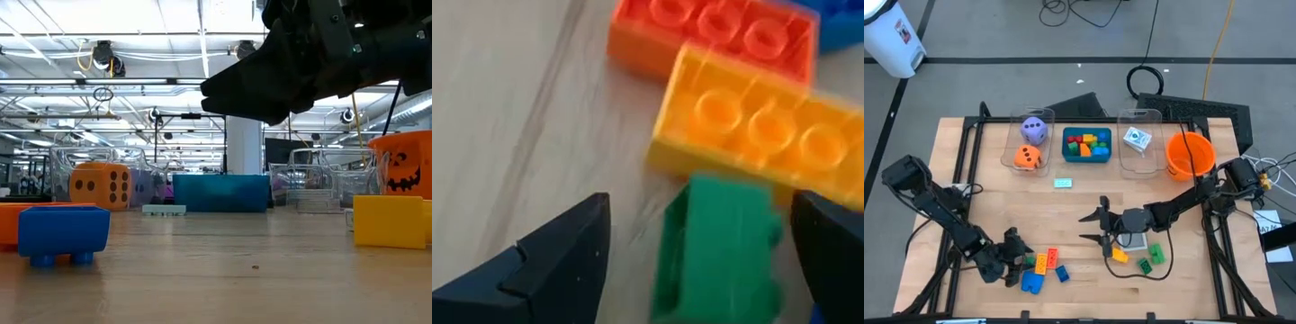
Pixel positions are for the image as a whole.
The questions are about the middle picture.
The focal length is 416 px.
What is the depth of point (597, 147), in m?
0.125
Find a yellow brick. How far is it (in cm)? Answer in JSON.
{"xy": [766, 137], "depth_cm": 11.5}
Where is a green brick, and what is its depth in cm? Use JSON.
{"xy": [716, 252], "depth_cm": 8.8}
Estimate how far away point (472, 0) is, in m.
0.138
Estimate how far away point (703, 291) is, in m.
0.084
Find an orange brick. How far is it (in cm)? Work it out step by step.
Location: (712, 22)
Edges: (616, 6), (814, 74)
Apparent size = √((814 − 616)² + (74 − 6)²) = 209 px
Physical size ≈ 6.3 cm
Distance = focal length × physical size / apparent size = 416 × 6.3 / 209 = 12.5 cm
